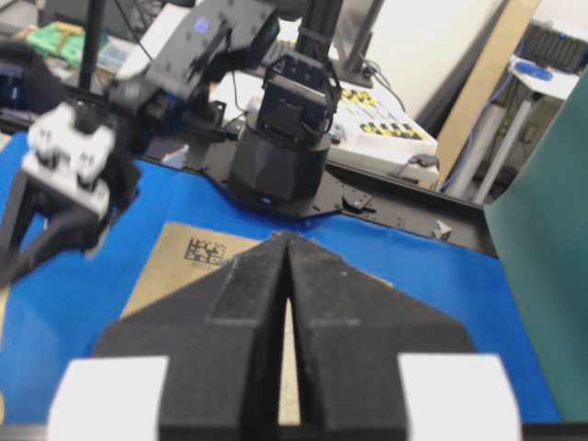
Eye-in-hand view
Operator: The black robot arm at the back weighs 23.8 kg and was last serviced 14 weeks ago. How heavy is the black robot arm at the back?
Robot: 23.8 kg
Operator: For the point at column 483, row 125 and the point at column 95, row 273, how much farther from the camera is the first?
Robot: around 225.7 centimeters
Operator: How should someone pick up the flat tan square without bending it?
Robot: Gently, by its opposite edges
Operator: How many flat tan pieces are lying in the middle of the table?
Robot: There is one flat tan piece.
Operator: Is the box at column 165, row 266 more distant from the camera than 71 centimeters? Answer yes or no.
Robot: no
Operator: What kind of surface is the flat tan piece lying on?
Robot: A bright blue tabletop
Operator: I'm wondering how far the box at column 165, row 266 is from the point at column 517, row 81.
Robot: around 268.9 centimeters
